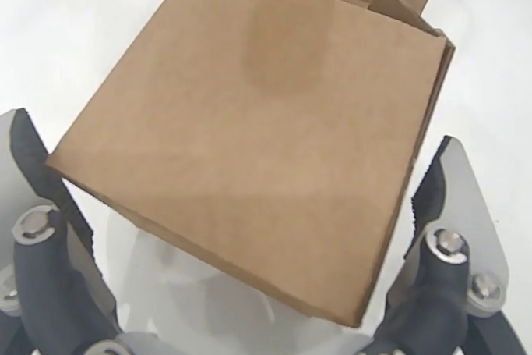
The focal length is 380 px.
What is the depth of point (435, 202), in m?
0.096
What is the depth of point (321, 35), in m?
0.105
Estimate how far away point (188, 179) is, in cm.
8.9
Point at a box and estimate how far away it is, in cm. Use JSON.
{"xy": [255, 140], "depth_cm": 9.3}
